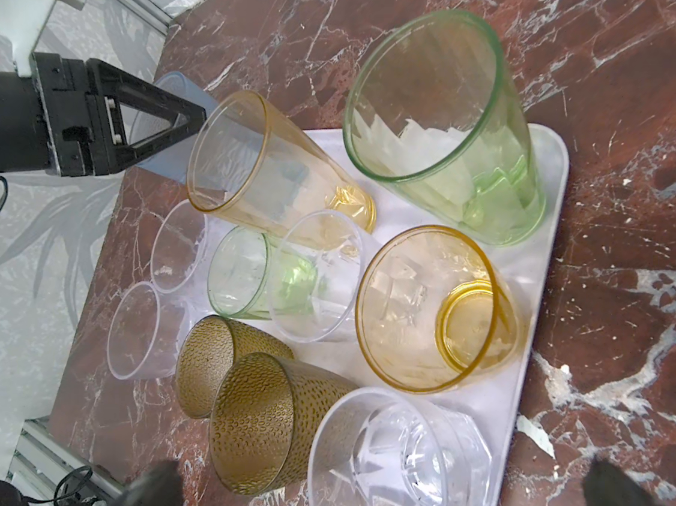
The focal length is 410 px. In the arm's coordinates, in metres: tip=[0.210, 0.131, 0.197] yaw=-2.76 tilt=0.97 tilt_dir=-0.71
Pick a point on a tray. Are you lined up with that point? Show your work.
Tray: pixel (487, 399)
Spot straight below the gripper: (559, 439)
Error right in the picture ≈ -0.041 m
Error up in the picture ≈ 0.021 m
Picture right, in the arm's axes = (cos(yaw), sin(yaw)) = (cos(-2.76), sin(-2.76)) = (-0.928, -0.372)
Picture up, in the arm's axes = (-sin(yaw), cos(yaw)) = (0.372, -0.928)
Move = error right × picture right + error up × picture up = -0.041 × (-0.928, -0.372) + 0.021 × (0.372, -0.928) = (0.046, -0.004) m
Target = tip + move = (0.210, 0.131) + (0.046, -0.004) = (0.256, 0.127) m
Length of the move = √(0.046² + (-0.004)²) = 0.046 m
Lined up (within 0.02 m)? 0.046 ≥ 0.02, so no
